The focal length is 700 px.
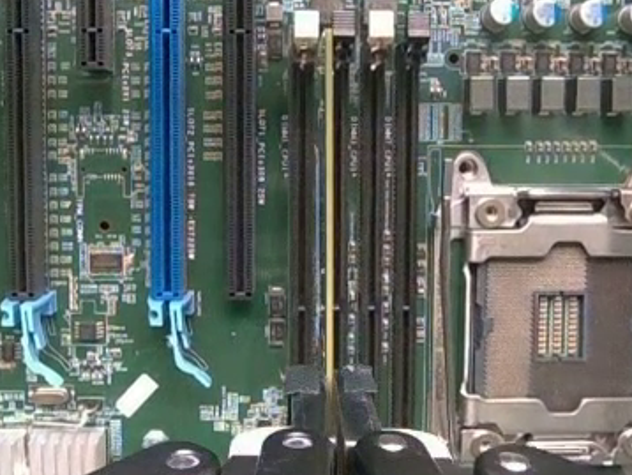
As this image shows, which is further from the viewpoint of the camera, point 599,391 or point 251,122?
point 599,391

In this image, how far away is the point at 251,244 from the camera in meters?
0.203

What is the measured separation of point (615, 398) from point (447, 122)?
98 millimetres

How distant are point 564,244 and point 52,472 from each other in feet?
0.540

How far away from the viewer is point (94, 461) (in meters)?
0.206

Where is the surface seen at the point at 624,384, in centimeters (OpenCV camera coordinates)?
(9.3, 4.4, 22.0)

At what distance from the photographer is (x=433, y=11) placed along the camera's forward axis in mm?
203

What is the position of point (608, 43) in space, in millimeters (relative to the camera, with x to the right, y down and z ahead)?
(88, -59, 208)

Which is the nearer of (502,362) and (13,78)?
(13,78)

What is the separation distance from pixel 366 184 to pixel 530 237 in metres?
0.051

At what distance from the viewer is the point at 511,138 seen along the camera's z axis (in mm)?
210

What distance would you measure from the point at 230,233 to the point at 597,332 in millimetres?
115

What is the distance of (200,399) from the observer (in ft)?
0.700

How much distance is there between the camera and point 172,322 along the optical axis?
7.65 inches

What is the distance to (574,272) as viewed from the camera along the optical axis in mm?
214

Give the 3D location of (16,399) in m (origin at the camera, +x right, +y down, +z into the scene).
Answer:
(-0.090, 0.049, 0.209)

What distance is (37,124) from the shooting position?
19.5cm

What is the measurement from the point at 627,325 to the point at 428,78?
9.6 cm

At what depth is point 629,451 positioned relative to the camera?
0.719 feet

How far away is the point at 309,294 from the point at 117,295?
5.7 cm

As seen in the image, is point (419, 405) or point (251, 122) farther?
point (419, 405)
